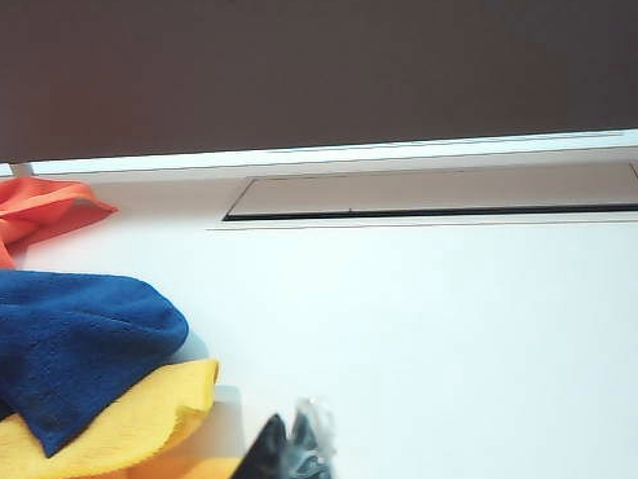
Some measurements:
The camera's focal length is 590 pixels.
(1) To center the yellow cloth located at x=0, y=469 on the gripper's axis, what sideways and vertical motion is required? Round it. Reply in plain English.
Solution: It's 15 cm left and 16 cm down.
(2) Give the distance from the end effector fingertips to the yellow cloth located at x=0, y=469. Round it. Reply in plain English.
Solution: I estimate 24 cm.
